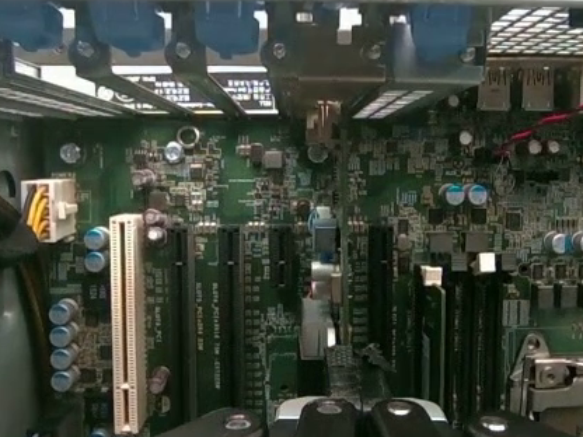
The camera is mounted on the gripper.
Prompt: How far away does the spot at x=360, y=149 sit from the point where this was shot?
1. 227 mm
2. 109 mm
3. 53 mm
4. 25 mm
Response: 1

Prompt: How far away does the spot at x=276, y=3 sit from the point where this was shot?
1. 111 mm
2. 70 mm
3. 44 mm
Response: 1

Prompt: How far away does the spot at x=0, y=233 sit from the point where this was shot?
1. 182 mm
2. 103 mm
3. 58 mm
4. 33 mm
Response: 1

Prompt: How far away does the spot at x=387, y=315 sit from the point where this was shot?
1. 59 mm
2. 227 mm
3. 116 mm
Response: 2

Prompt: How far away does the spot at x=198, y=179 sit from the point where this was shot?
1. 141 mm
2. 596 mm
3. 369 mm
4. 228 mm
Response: 4

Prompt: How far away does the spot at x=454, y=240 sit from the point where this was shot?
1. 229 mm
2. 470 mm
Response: 1

